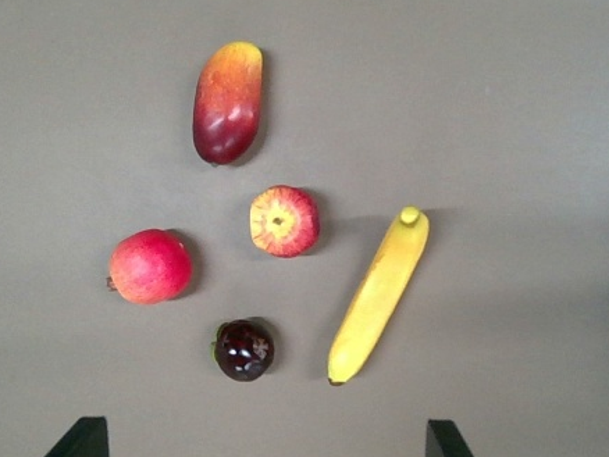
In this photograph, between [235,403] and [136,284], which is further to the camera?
[235,403]

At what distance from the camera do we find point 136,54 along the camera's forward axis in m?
0.578

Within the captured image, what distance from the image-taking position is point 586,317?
0.525m

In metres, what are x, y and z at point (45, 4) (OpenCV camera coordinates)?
(-0.284, -0.245, 0.591)

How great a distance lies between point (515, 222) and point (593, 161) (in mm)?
93

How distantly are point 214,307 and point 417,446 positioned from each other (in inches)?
10.11

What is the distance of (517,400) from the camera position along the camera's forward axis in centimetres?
53.5

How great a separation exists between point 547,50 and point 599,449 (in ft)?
1.298

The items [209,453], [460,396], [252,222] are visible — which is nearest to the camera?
[252,222]

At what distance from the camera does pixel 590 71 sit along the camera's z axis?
20.42 inches

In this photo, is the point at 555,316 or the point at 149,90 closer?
the point at 555,316

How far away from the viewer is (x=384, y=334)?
0.551 meters

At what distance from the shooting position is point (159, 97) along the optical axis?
57.6 cm

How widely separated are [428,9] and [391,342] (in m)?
0.336

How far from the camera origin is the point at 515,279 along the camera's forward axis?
1.748ft

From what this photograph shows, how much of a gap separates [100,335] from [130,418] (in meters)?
0.099

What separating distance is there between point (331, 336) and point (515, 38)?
1.140ft

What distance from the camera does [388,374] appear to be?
552 millimetres

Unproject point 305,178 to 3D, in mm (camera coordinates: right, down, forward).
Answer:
(1, -51, 558)

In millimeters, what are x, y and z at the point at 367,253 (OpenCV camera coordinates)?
(64, 26, 551)

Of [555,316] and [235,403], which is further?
[235,403]

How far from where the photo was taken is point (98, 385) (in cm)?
59.6

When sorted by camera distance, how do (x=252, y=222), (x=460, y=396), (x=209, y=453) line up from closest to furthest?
1. (x=252, y=222)
2. (x=460, y=396)
3. (x=209, y=453)
